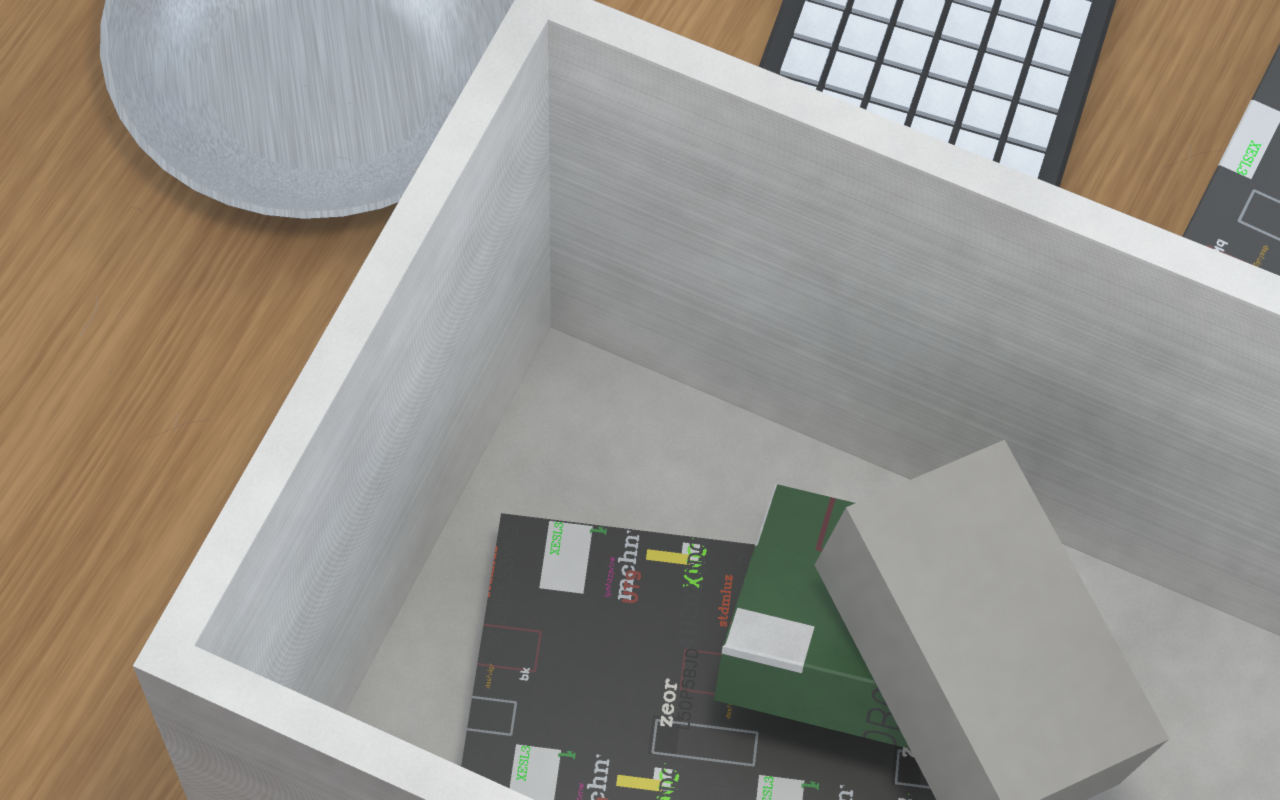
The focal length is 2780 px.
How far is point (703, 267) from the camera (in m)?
0.98
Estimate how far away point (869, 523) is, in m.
0.89
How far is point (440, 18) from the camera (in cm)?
113.6
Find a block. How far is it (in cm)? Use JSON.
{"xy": [986, 637], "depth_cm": 87.6}
